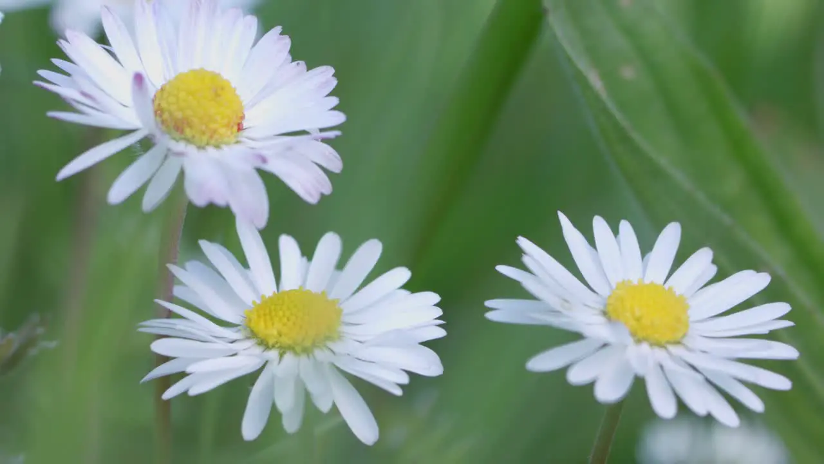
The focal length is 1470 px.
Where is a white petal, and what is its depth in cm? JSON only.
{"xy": [734, 369], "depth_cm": 10.8}
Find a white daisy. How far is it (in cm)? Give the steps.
Location: (649, 322)
Edges: (499, 270), (788, 379)
Size in the image = sqrt((788 - 499)^2 + (379 - 270)^2) = 309 px
Real size: about 2.4 cm
Depth = focal length * real size / size in the image = 1470 * 2.4 / 309 = 11.4 cm
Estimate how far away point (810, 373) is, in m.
0.14
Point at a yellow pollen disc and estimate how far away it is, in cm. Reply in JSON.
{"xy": [294, 320], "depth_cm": 11.3}
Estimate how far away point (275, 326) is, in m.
0.11
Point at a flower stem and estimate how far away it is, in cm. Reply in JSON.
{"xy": [606, 434], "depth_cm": 10.9}
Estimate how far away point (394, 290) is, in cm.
11.9
